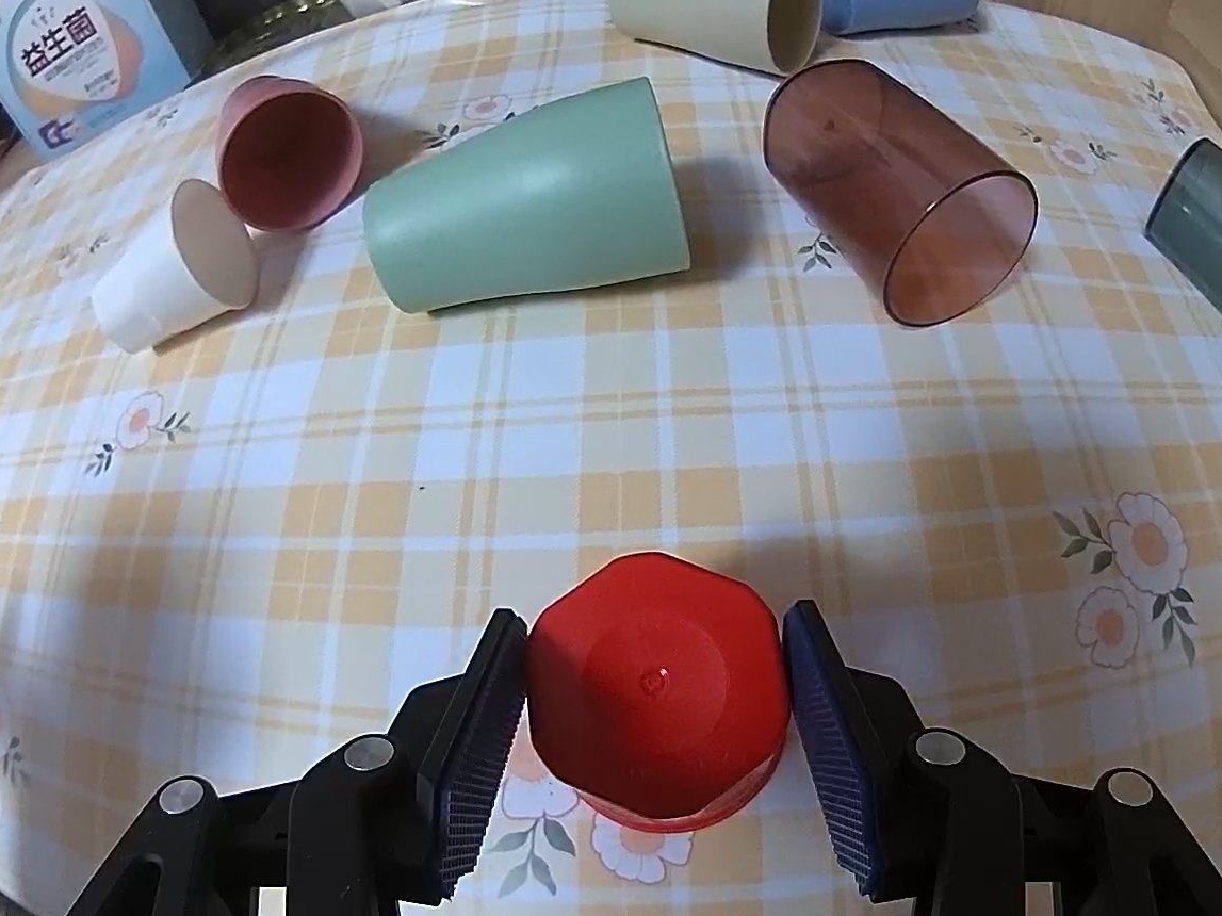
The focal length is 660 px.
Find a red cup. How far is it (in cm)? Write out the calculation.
Location: (658, 705)
Endpoints: (528, 708), (784, 678)
Size in pixels = √((784 − 528)² + (708 − 678)²) = 258 px
Real size ≈ 4.4 cm
Depth = focal length × real size / size in pixels = 660 × 4.4 / 258 = 11.3 cm
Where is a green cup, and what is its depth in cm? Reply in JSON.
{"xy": [564, 196], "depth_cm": 19.0}
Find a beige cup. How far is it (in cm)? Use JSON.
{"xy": [747, 9], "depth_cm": 26.2}
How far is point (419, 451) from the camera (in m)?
0.21
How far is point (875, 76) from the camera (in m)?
0.21
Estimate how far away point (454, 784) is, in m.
0.07
